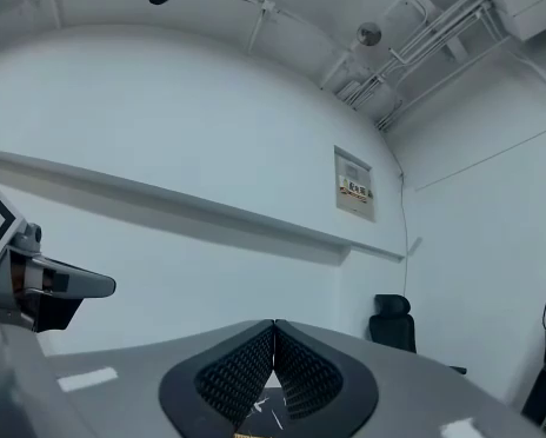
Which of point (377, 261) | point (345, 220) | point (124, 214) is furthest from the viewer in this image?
point (377, 261)

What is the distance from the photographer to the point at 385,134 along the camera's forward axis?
1821 mm

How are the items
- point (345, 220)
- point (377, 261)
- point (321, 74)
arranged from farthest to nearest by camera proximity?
point (321, 74)
point (377, 261)
point (345, 220)

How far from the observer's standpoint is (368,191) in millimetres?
1352

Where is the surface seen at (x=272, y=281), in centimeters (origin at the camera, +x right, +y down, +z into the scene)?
(-0.4, 34.6, 93.5)

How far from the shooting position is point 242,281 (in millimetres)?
870

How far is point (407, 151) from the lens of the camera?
153.6 centimetres

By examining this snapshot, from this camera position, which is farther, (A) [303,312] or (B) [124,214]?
(A) [303,312]

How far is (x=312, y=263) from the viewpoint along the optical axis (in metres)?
1.075

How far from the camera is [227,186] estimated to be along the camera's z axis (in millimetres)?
823

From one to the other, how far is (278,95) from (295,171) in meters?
0.665

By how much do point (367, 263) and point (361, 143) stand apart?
42.60 inches

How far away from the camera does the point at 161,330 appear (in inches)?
25.19

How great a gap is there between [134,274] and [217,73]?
4.388 ft

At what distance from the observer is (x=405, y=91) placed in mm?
1464

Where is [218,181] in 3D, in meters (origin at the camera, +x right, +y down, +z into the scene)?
(-0.256, -0.176, 0.811)

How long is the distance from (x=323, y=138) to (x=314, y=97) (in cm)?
50.7

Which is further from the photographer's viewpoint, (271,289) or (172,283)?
(271,289)

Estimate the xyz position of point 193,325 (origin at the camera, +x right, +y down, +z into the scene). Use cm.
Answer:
(-37.7, 49.4, 70.6)

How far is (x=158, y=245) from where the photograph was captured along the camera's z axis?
75.5cm

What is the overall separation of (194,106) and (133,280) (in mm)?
959

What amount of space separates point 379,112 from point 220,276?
87.83 inches

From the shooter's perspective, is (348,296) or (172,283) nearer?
(172,283)
